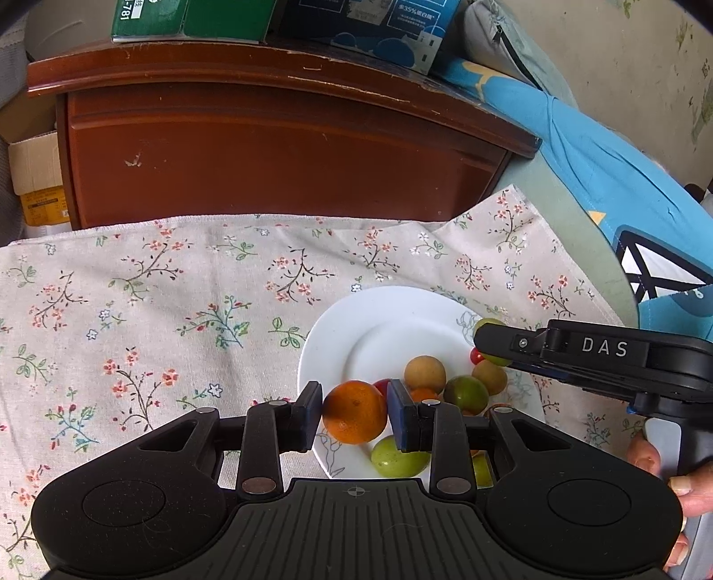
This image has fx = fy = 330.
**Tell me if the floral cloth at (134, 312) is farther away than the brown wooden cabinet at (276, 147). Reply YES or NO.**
NO

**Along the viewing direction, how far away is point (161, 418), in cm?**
16.3 centimetres

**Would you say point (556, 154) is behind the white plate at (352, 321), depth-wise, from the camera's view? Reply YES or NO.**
YES

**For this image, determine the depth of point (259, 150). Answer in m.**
0.242 metres

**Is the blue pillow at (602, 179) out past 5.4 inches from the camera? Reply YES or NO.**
YES

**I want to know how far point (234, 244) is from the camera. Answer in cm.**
26.4 centimetres

